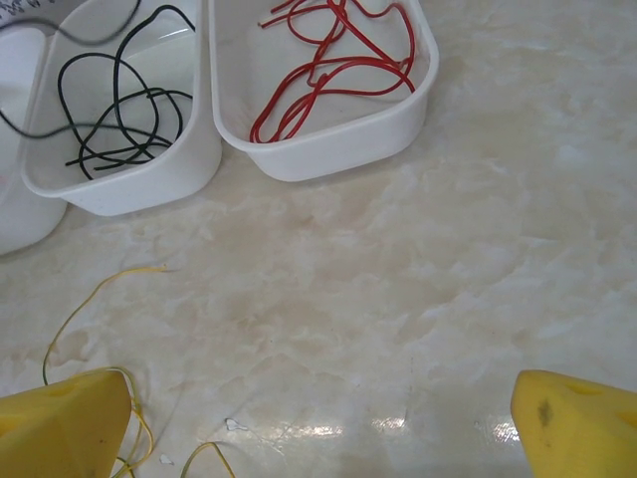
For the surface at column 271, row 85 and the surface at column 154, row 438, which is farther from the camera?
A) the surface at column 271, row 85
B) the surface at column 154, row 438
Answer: A
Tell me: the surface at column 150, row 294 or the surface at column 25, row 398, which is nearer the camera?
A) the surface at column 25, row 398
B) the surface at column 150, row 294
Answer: A
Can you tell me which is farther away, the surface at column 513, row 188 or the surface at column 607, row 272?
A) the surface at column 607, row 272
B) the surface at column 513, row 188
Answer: B
